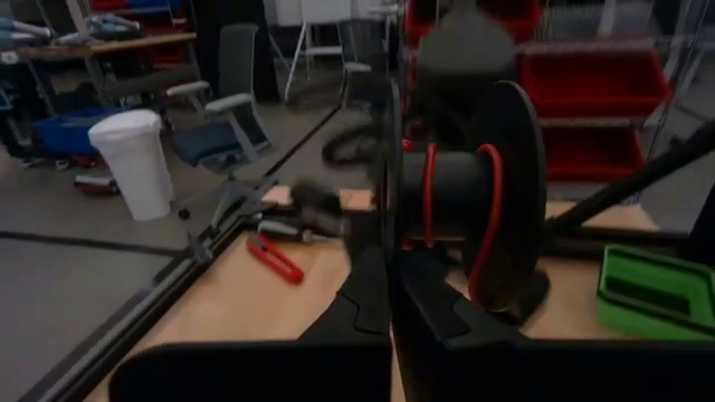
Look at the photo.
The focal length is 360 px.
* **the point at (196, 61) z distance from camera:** 3567 millimeters.
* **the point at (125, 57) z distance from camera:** 3371 millimeters.
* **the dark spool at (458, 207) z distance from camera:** 115 millimeters.
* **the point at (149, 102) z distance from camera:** 3528 millimeters.
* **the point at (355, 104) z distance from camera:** 3102 millimeters.
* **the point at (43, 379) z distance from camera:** 1343 millimeters.
